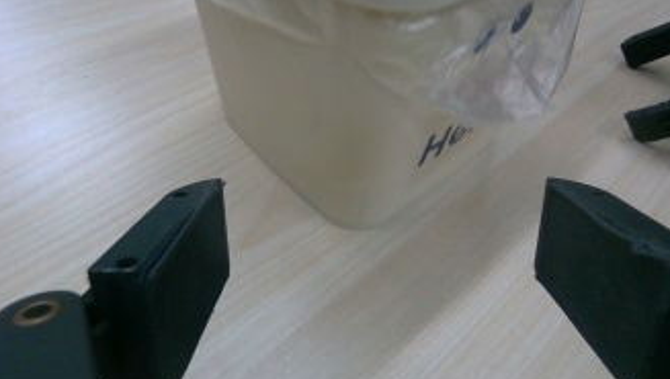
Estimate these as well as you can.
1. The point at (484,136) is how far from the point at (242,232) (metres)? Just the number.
0.150
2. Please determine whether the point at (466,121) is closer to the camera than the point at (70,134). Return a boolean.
true
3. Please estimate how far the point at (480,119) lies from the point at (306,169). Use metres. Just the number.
0.090
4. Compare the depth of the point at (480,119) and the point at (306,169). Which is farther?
point at (306,169)
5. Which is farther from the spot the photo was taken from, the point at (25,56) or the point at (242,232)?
point at (25,56)
